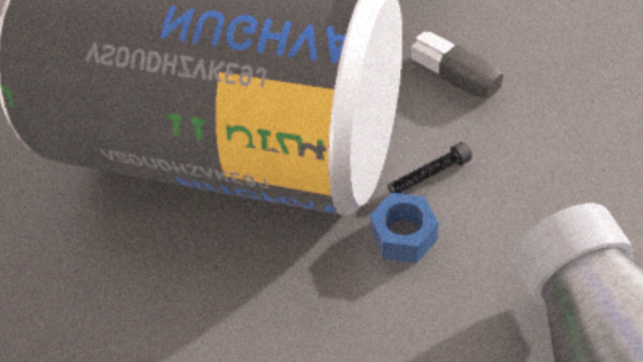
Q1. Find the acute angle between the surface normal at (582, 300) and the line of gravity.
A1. 42°.

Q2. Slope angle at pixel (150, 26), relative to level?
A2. 28°.

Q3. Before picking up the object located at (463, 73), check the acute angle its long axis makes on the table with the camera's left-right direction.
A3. 45°.

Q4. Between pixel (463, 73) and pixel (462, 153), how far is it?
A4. 4 cm.

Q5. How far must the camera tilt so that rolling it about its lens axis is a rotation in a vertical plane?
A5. 51°.

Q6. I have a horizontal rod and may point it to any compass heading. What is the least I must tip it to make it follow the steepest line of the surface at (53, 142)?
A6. 88°.

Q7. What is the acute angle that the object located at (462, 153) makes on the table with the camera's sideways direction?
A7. 29°.

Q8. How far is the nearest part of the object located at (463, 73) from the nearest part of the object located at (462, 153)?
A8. 3 cm.

